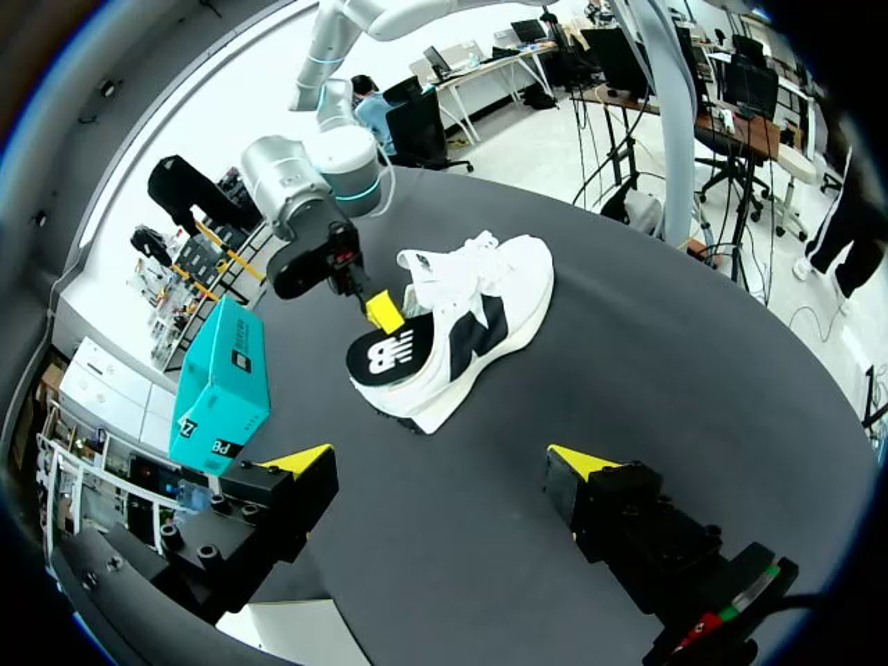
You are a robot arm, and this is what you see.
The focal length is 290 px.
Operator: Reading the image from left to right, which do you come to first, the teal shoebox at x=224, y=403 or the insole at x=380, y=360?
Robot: the teal shoebox
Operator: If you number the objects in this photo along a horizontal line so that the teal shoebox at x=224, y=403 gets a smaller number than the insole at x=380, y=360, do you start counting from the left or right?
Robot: left
